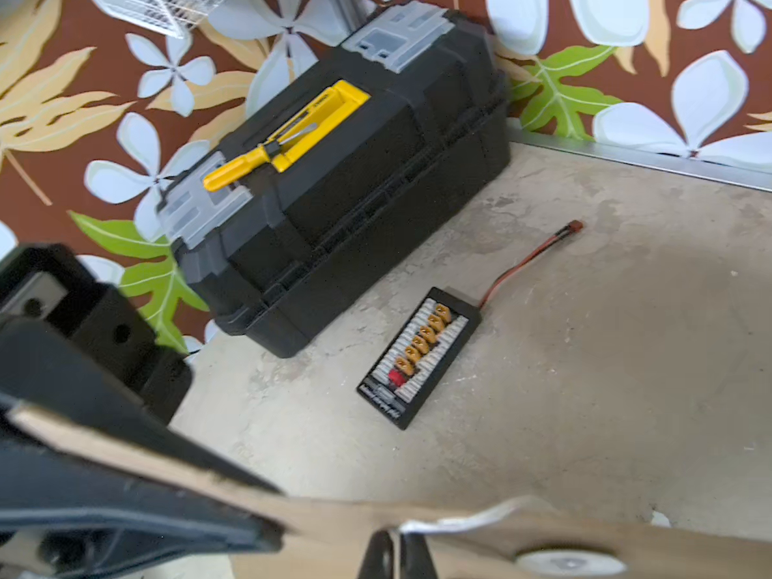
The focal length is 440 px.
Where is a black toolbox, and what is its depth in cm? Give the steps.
Pixel: (343, 184)
Edge pixels: (199, 296), (491, 54)
Apparent size = sqrt((491 - 199)**2 + (296 - 54)**2) = 379 px
Actual size ~ 38.5 cm
Distance from the camera = focal length * actual size / apparent size = 440 * 38.5 / 379 = 44.7 cm
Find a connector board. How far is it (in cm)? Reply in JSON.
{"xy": [418, 353], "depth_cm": 46.6}
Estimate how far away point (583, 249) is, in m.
0.477
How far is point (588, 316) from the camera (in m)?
0.435
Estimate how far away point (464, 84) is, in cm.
46.7
